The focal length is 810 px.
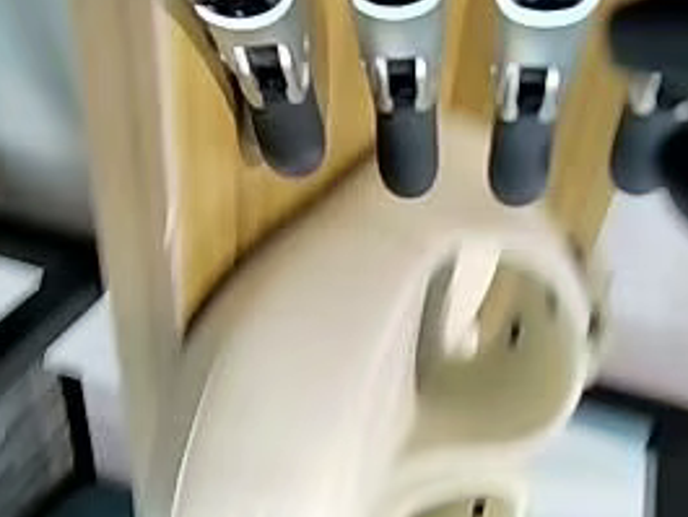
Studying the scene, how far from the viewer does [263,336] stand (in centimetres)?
16.2

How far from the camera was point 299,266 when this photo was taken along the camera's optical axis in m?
0.170

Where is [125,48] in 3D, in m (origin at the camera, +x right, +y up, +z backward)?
(-0.029, 0.029, -0.127)

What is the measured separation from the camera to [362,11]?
12.4 cm

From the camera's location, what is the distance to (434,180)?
7.35 inches

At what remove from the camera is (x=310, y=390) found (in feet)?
0.528

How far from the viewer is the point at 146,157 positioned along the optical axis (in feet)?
0.450

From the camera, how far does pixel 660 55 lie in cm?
6.3

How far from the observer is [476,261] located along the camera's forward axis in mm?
238

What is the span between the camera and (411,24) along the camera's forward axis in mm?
127
